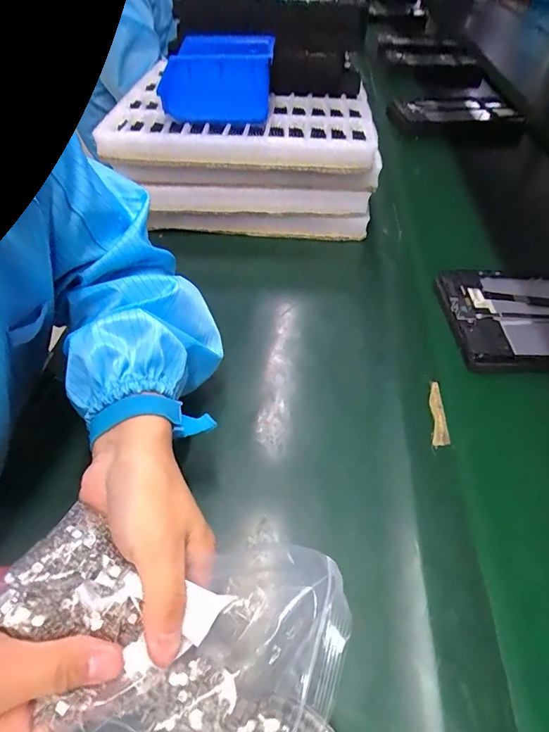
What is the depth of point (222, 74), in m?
0.481
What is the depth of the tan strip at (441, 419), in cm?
39.0
